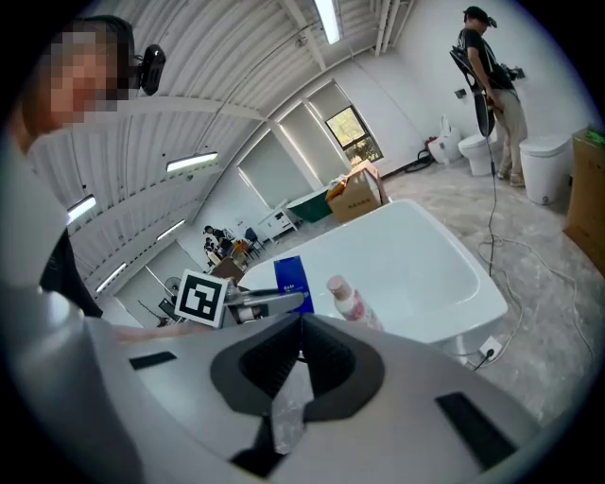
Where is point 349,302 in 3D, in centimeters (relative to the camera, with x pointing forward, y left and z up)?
(20.7, -6.7, -9.2)

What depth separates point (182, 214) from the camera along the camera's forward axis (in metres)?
3.938

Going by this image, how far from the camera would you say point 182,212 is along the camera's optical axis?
3.852m

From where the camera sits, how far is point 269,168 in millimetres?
3490

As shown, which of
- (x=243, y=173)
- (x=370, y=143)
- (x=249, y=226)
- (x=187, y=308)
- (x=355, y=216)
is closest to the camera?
(x=187, y=308)

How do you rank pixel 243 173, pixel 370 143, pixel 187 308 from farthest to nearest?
pixel 243 173
pixel 370 143
pixel 187 308

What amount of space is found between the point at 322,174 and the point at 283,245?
202.7 cm

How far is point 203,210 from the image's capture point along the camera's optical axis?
14.931 feet

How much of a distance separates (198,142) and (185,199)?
7.765 ft

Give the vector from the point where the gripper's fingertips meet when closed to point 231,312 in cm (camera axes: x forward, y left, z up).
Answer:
(7.0, 9.9, -4.6)

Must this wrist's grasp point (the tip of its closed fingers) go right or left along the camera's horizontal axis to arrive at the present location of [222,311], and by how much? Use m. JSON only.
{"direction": "left", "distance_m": 0.105}

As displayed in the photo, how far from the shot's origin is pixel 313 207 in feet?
10.341

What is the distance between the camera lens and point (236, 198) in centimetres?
406.0

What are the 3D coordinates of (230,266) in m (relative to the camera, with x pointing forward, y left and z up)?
(2.022, 1.163, -0.357)

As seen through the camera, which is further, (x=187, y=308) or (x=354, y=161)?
(x=354, y=161)

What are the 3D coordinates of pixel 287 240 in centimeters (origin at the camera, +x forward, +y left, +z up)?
(355.9, 45.7, 5.6)

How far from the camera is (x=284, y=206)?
360.0cm

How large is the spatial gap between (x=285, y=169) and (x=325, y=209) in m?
1.539

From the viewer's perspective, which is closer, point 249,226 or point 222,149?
point 222,149

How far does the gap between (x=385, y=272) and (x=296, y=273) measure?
0.782 meters

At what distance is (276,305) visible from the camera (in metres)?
0.211

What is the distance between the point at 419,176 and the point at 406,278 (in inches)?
91.88

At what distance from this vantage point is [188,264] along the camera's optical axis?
463.6 cm

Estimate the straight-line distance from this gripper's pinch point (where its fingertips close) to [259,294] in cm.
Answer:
18.1

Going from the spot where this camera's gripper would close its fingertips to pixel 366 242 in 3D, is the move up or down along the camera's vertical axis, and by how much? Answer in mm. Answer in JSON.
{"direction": "up", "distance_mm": 55}

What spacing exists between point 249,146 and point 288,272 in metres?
4.147

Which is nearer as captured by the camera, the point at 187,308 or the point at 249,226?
the point at 187,308
